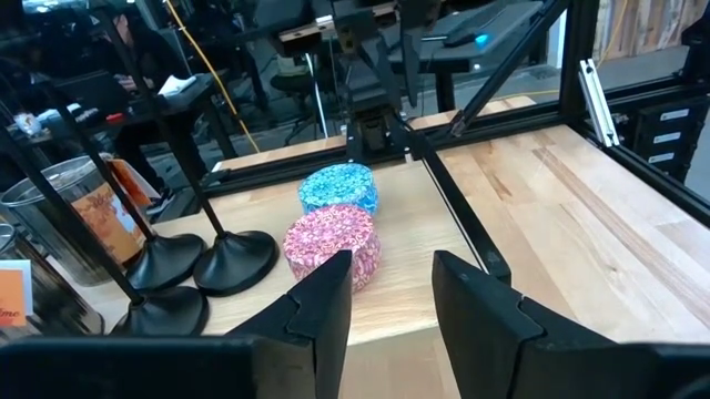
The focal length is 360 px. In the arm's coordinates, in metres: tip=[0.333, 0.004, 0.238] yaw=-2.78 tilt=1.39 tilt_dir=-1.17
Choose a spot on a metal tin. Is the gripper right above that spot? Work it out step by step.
Metal tin: at (64, 316)
Where the gripper would land: below the picture
Offset right in the picture ≈ -0.223 m
Offset up in the picture ≈ 0.078 m
Picture right, in the arm's axes = (cos(yaw), sin(yaw)) = (cos(-2.78), sin(-2.78)) = (-0.935, -0.354)
Picture up, in the arm's axes = (-sin(yaw), cos(yaw)) = (0.354, -0.935)
Move = offset right × picture right + offset up × picture up = -0.223 × (-0.935, -0.354) + 0.078 × (0.354, -0.935) = (0.236, 0.006) m
New position = tip + move = (0.333, 0.004) + (0.236, 0.006) = (0.569, 0.010) m
Length of the move = √(0.236² + 0.006²) = 0.236 m
Lined up (within 0.02 m)? 0.236 ≥ 0.02, so no
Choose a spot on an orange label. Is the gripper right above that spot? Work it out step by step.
Orange label: at (107, 217)
Where the gripper would land: below the picture
Offset right in the picture ≈ -0.238 m
Offset up in the picture ≈ 0.168 m
Picture right, in the arm's axes = (cos(yaw), sin(yaw)) = (cos(-2.78), sin(-2.78)) = (-0.935, -0.354)
Picture up, in the arm's axes = (-sin(yaw), cos(yaw)) = (0.354, -0.935)
Move = offset right × picture right + offset up × picture up = -0.238 × (-0.935, -0.354) + 0.168 × (0.354, -0.935) = (0.282, -0.073) m
New position = tip + move = (0.333, 0.004) + (0.282, -0.073) = (0.615, -0.069) m
Length of the move = √(0.282² + (-0.073)²) = 0.291 m
Lined up (within 0.02 m)? 0.291 ≥ 0.02, so no
